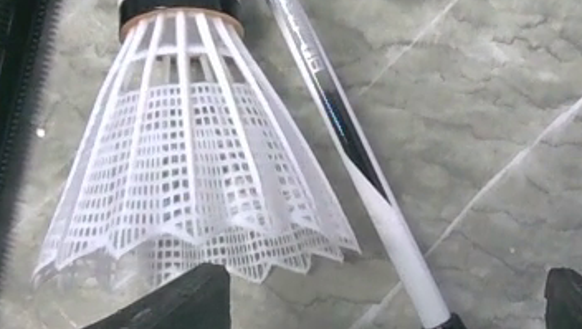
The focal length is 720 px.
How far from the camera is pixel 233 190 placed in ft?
0.426

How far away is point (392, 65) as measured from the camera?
17.8 cm

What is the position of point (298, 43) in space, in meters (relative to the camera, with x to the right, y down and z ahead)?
(0.002, -0.026, 0.159)

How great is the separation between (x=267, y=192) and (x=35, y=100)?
0.083 meters

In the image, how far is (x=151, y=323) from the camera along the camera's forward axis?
111 mm

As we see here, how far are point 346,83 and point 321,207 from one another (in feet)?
0.163

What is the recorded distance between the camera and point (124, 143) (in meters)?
0.138

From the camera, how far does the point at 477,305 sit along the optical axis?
0.576 ft

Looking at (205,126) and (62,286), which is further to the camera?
(62,286)

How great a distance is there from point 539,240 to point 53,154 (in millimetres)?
122

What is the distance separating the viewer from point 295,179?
0.137m

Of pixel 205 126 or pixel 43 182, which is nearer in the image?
pixel 205 126

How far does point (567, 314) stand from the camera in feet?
0.389

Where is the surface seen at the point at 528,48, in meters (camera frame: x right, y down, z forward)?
(0.060, -0.029, 0.174)

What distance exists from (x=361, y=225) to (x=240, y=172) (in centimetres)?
5.5

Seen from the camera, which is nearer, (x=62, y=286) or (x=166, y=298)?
(x=166, y=298)

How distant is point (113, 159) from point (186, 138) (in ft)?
0.046

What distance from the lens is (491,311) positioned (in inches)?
6.89

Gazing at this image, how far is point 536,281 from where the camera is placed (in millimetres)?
174

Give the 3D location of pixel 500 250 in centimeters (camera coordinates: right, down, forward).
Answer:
(5.3, 2.2, 17.5)

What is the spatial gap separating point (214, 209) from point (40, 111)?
7.9 cm
